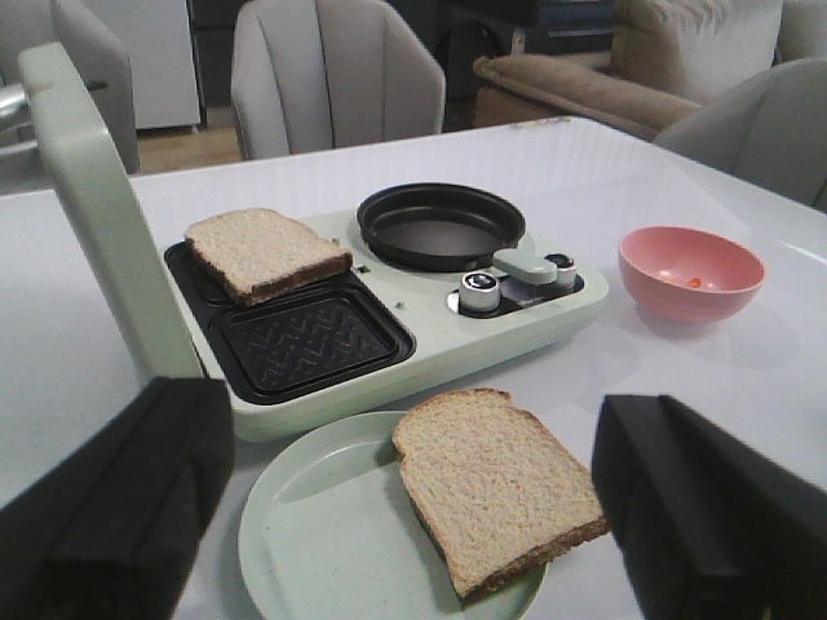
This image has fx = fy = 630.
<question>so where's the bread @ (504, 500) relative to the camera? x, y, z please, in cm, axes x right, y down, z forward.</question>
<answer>(5.5, 13.5, 39.1)</answer>
